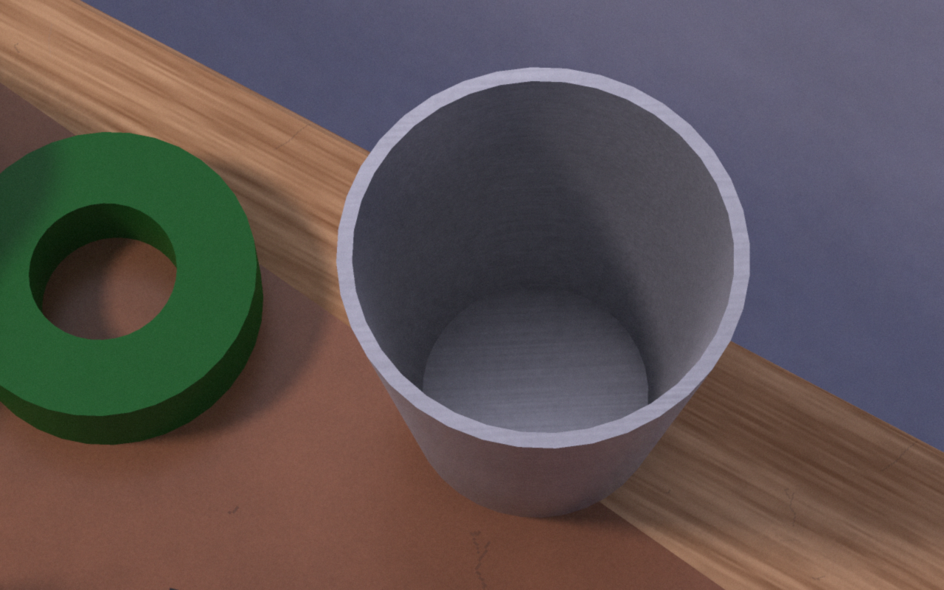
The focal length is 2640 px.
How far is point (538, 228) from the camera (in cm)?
56.4
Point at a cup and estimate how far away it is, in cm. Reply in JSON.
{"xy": [541, 280], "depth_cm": 58.3}
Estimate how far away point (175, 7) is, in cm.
126.6
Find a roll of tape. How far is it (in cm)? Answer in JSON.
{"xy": [157, 355], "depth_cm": 56.3}
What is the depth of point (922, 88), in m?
0.955
